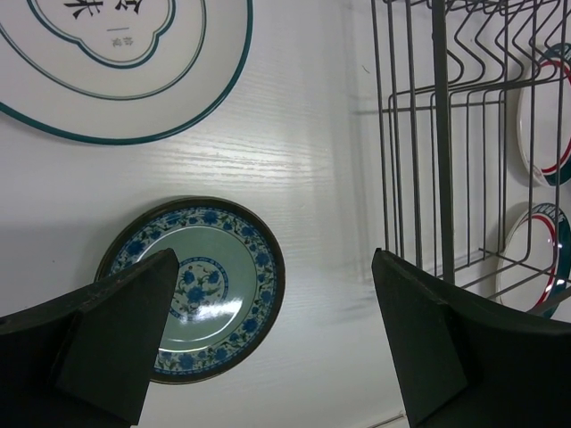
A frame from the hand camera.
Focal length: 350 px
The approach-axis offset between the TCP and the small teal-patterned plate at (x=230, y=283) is 6.6 cm.
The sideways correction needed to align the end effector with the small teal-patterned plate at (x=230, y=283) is 4.2 cm left.
